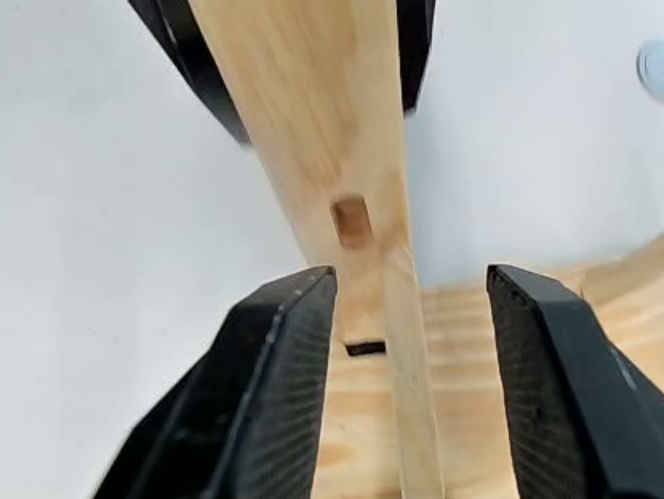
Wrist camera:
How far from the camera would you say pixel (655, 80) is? About 30.9cm.
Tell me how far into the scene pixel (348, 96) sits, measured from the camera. About 8.7cm.
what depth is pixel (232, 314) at About 7.4cm.
